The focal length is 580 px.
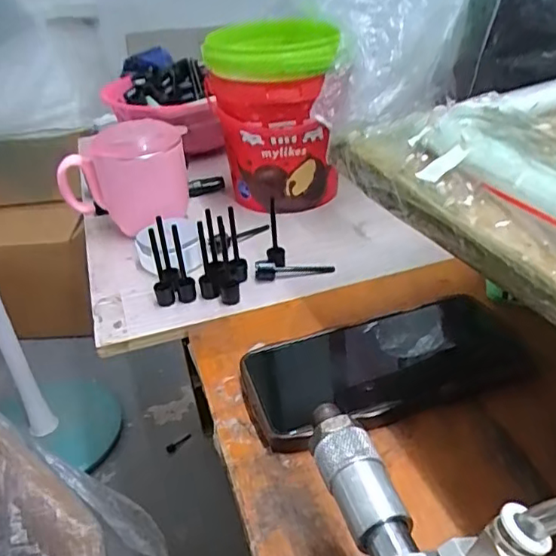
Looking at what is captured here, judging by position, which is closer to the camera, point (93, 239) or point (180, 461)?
point (93, 239)

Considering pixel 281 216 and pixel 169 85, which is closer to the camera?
pixel 281 216

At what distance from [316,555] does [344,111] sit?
0.333 metres

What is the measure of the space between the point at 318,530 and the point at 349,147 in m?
0.203

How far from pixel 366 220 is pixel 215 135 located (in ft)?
0.772

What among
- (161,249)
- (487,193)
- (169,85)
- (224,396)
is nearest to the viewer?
(487,193)

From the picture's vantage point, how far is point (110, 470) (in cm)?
119.3

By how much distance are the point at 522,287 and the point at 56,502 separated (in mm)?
574

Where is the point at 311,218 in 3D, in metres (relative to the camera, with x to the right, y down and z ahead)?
(0.032, -0.057, 0.558)

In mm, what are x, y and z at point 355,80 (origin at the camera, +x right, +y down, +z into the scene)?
(61, -155, 457)

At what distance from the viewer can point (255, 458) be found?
31.4 cm

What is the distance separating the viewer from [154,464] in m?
1.187

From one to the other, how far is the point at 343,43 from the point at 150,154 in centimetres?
18.4

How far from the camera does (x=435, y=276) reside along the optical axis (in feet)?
1.450

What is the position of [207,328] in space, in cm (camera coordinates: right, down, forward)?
(-5.0, 3.6, 41.3)

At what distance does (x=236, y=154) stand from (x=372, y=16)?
0.542 feet

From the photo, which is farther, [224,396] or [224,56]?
[224,56]

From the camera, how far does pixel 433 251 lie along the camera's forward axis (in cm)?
50.5

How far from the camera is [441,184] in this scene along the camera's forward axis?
26.6cm

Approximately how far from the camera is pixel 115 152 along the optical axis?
48.9 centimetres

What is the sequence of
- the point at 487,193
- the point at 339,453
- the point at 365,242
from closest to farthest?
the point at 339,453 < the point at 487,193 < the point at 365,242

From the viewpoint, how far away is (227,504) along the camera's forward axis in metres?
1.080

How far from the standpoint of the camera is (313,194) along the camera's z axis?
1.822 feet
